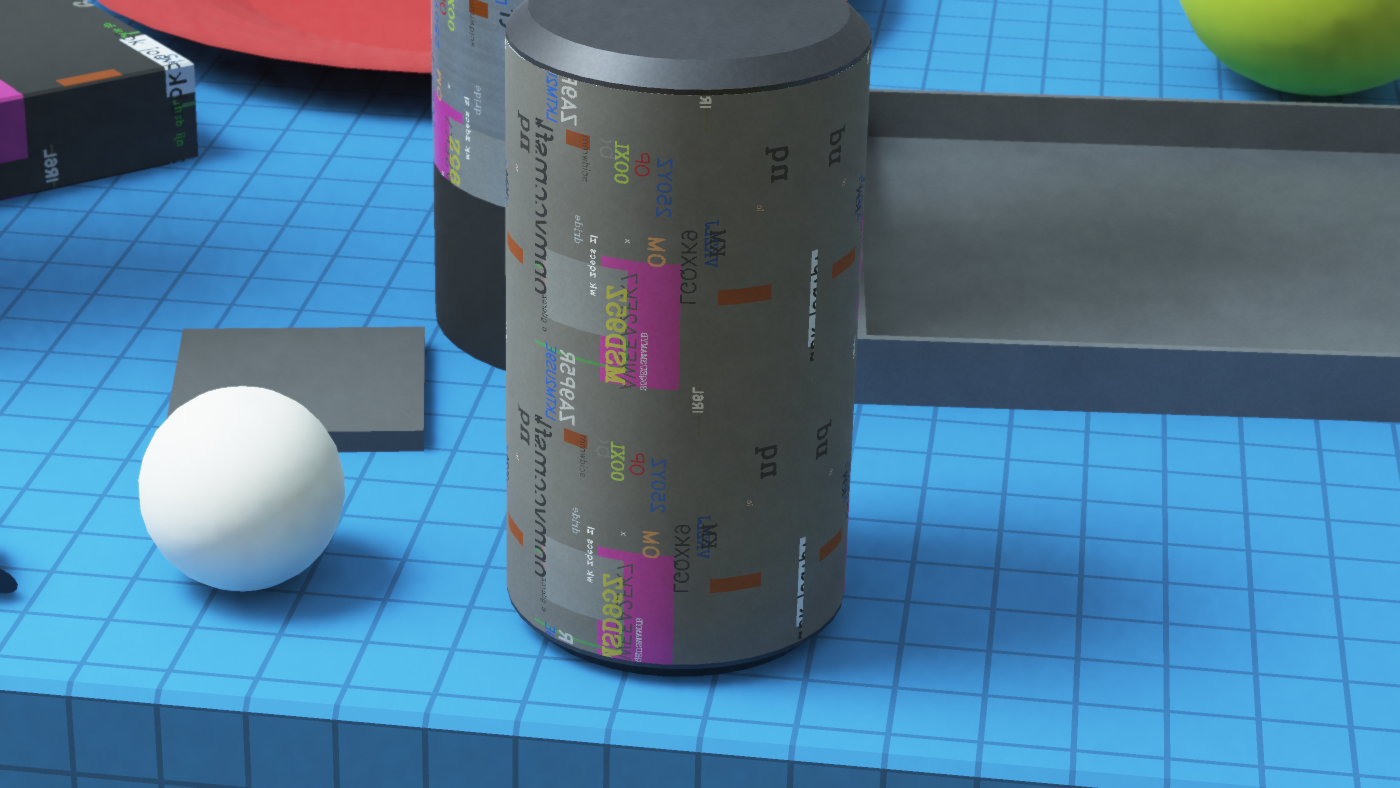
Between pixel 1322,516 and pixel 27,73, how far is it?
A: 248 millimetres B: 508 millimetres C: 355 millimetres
C
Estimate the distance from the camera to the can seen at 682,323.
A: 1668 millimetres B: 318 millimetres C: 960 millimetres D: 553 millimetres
D
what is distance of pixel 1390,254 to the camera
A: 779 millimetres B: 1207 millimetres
A
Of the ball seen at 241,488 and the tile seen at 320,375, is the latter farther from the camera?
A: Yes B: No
A
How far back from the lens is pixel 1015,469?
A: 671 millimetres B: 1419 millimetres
A
